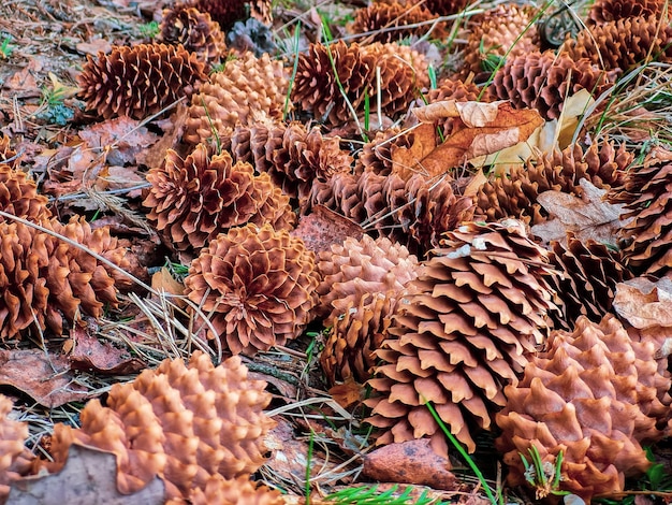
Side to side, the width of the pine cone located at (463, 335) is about 0.055 meters.
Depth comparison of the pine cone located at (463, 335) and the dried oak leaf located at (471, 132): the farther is the dried oak leaf.
